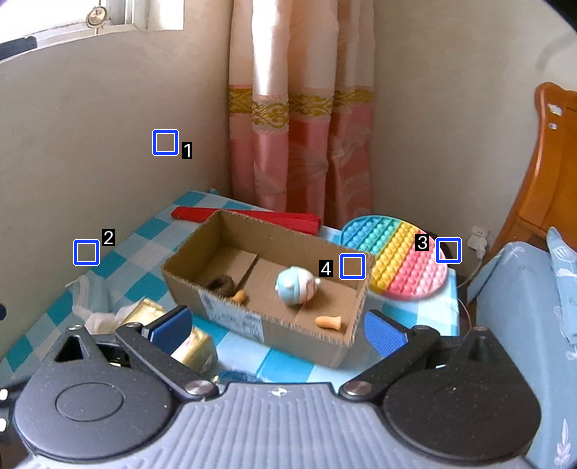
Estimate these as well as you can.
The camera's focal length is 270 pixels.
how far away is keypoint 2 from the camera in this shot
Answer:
35.6 cm
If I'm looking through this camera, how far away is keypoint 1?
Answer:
44.5 cm
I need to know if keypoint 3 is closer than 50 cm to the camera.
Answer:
nope
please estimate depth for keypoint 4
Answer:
33.4 cm
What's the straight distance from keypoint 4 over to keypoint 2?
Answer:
40.9 cm
